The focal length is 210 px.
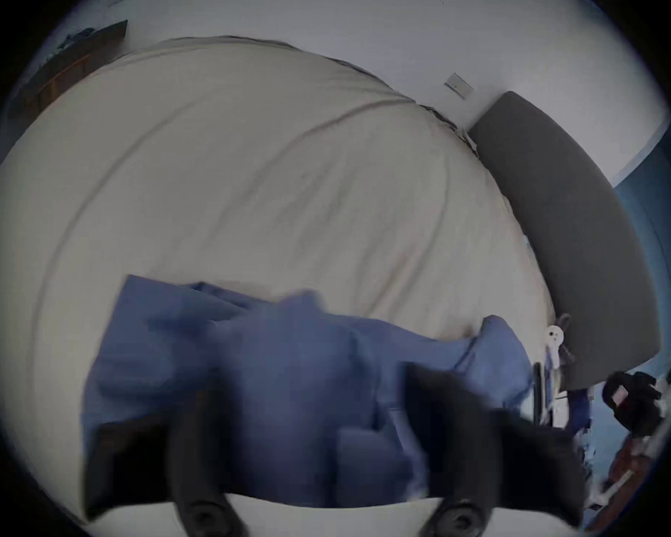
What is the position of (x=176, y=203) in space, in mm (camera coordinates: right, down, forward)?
(-119, -49, 123)

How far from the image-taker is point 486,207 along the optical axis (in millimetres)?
446

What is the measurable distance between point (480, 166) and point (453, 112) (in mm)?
540

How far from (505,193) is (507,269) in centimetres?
71.0

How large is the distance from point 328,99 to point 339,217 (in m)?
0.311

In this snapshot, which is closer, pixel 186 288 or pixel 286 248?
pixel 186 288

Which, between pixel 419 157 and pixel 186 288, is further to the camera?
pixel 419 157

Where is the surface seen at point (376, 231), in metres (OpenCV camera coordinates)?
(0.039, -0.036, 0.198)

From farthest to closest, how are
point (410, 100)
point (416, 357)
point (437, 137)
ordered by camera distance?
1. point (410, 100)
2. point (437, 137)
3. point (416, 357)

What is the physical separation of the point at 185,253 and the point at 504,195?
1.168 metres

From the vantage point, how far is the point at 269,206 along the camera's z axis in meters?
0.158

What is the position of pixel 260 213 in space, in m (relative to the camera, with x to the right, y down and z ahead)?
(-0.058, -0.043, 0.152)

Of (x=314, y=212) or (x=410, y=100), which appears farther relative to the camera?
(x=410, y=100)

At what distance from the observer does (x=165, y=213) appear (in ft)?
0.383

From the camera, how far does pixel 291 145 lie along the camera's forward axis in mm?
205

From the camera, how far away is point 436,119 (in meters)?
0.814

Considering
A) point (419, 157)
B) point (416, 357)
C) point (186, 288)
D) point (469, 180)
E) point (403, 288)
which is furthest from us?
point (469, 180)

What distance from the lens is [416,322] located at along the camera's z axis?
0.173m

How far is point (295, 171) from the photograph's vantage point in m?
0.188

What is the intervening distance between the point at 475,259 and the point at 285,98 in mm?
398

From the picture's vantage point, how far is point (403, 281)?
18.5cm

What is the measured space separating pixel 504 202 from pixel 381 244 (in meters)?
0.824

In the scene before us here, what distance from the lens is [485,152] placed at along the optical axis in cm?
86.0
